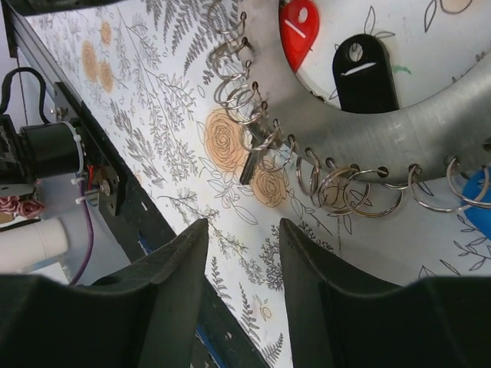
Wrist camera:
1. Which way must the camera pan, left or right, for the blue tag at [474, 212] to arrive at the middle of the frame? Answer in JSON.
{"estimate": "right"}
2. To shift a zoomed-in viewing window from the red tag at [299, 15] over to the blue tag at [474, 212], would the window move left or right? Answer in JSON.
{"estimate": "right"}
